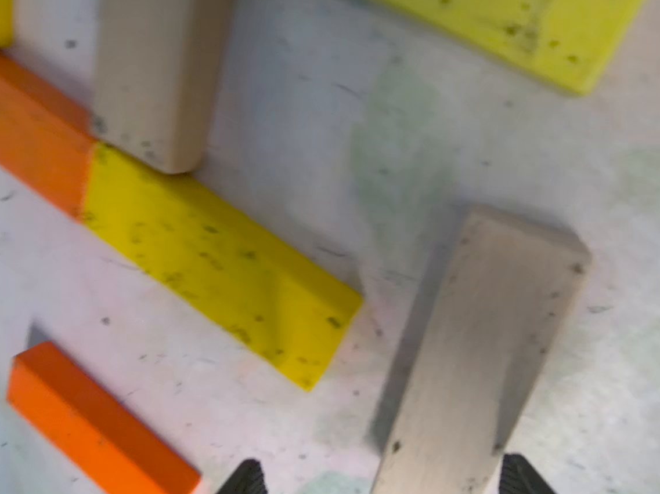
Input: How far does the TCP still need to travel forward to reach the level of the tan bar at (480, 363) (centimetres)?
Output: approximately 1.4 centimetres
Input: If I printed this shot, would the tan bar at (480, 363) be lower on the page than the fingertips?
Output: no
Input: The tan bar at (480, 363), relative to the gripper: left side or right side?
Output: right
